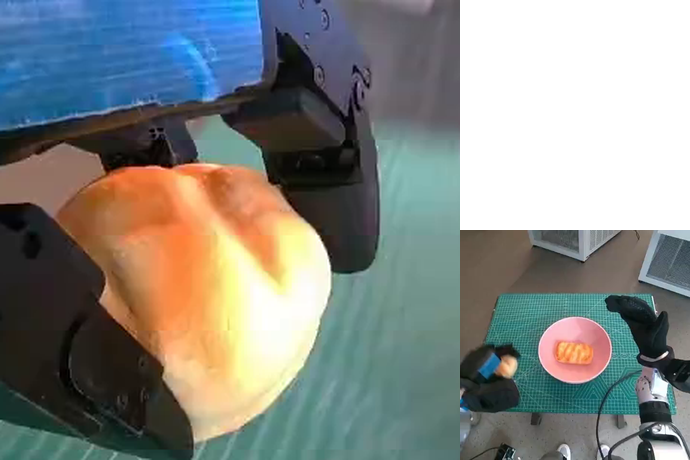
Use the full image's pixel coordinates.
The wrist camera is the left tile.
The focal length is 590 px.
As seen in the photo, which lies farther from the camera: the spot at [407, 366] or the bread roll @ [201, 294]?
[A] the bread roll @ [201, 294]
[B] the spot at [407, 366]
B
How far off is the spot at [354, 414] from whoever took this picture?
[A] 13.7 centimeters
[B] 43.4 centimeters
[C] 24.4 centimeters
C
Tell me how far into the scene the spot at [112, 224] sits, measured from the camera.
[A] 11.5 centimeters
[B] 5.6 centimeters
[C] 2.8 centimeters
A
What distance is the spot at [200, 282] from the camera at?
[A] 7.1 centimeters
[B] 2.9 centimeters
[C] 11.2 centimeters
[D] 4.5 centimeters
C
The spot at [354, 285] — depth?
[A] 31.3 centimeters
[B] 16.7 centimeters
A
